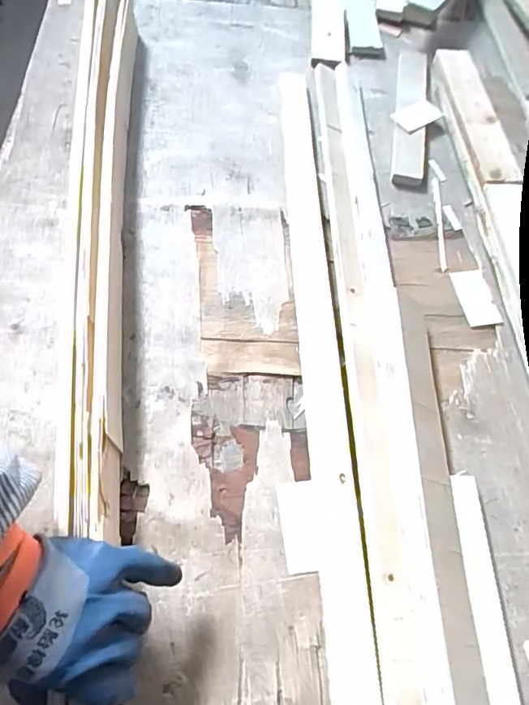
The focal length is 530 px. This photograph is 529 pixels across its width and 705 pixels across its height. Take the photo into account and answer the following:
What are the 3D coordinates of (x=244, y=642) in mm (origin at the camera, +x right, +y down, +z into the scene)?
(-16, 231, 420)

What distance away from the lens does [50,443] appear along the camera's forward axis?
0.485 meters

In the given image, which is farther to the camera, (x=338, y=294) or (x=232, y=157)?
(x=232, y=157)

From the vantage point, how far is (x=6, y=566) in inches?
13.08

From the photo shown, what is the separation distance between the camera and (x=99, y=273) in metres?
0.509

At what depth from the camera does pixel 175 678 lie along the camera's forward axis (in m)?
0.406

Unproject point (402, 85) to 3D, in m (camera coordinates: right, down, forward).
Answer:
(0.190, -0.369, 0.728)

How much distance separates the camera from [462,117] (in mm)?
659

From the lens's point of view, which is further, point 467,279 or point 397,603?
point 467,279

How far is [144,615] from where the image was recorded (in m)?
0.360

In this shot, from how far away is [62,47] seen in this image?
2.453ft

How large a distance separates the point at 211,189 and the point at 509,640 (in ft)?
1.808

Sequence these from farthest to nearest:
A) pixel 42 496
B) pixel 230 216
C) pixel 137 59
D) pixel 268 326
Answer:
1. pixel 137 59
2. pixel 230 216
3. pixel 268 326
4. pixel 42 496

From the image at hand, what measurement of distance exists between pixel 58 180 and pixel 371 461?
1.607 feet

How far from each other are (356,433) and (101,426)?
234 mm

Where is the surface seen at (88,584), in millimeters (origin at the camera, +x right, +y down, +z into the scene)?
(-115, 152, 346)

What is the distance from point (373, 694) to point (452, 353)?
32.9 centimetres

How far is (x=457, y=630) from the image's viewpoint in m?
0.405

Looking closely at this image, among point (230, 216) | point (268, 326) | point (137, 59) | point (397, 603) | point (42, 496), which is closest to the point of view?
point (397, 603)

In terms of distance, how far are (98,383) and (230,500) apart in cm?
15.6

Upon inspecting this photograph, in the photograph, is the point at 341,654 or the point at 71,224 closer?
the point at 341,654

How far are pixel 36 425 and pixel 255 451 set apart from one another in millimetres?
205

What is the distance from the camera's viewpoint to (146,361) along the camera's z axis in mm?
534
